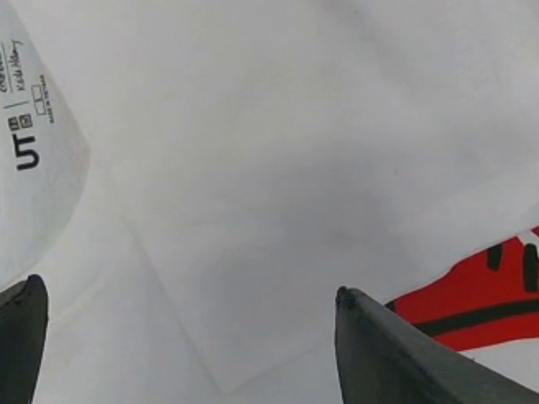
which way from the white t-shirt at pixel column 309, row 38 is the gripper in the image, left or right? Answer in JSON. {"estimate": "left"}
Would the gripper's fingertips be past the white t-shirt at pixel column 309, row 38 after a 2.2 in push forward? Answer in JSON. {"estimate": false}
